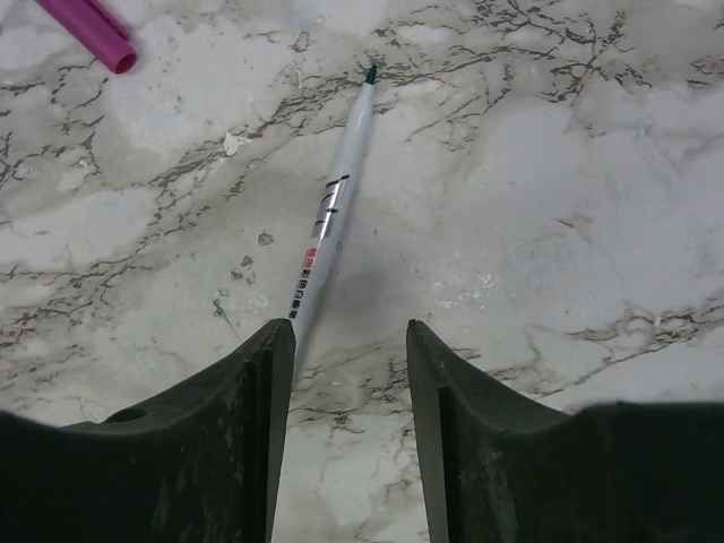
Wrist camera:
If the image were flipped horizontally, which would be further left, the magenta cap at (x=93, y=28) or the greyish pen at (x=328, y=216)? the greyish pen
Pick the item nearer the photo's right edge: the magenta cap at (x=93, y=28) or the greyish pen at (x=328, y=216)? the greyish pen
